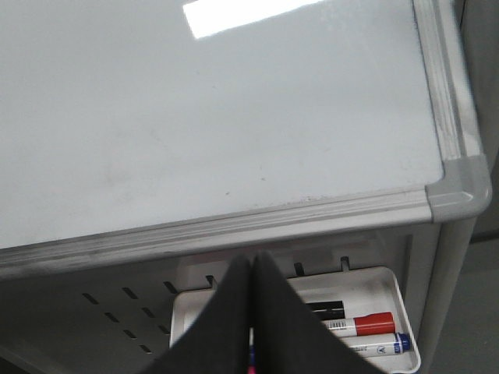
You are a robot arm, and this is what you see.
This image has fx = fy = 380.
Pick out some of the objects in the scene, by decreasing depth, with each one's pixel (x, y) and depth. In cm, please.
1. white plastic tray: [365, 291]; 33.7 cm
2. black marker: [333, 309]; 32.9 cm
3. red marker: [376, 323]; 31.3 cm
4. blue marker: [376, 345]; 30.2 cm
5. whiteboard: [114, 116]; 23.4 cm

